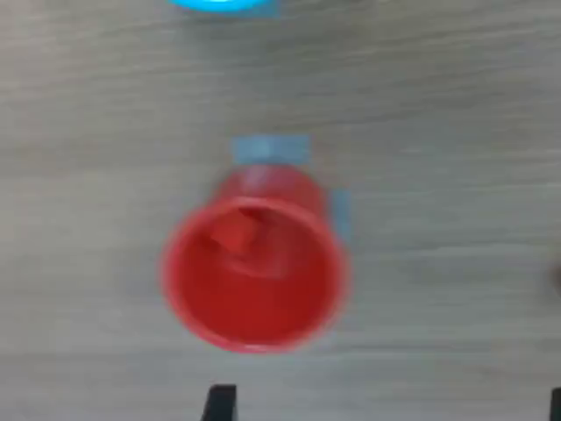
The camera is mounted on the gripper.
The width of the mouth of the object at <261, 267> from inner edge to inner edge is 8.6 cm.
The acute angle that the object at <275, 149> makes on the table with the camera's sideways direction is 1°.
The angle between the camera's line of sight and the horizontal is 64°.
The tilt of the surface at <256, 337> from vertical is 0°.
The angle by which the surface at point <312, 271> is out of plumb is 3°.
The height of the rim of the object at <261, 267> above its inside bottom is 6.8 cm.
